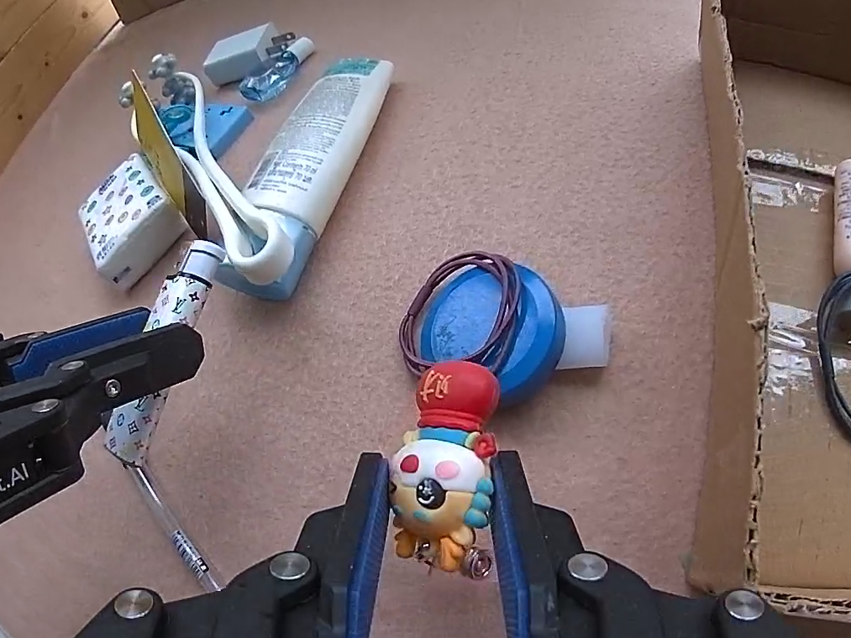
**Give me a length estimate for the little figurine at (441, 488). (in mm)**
~49mm

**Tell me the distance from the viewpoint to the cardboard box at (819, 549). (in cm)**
~12.0cm

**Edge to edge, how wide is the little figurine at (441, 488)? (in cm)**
~2.2cm

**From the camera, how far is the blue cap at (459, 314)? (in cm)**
~17.4cm

